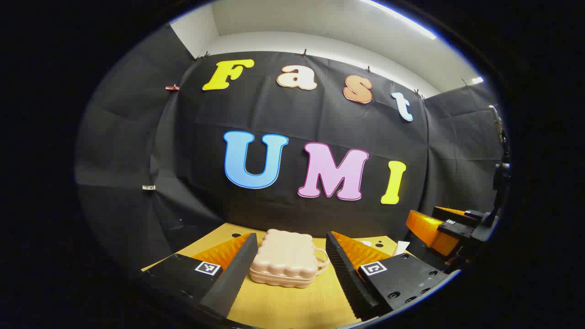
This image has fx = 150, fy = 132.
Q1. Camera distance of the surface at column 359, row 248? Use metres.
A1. 0.095

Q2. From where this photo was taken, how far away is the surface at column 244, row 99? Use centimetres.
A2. 76.4

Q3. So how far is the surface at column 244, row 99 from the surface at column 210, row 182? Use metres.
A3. 0.591

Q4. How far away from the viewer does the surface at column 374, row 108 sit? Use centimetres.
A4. 79.2

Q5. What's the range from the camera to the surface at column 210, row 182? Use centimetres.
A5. 73.8

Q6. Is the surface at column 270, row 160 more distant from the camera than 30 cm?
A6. yes

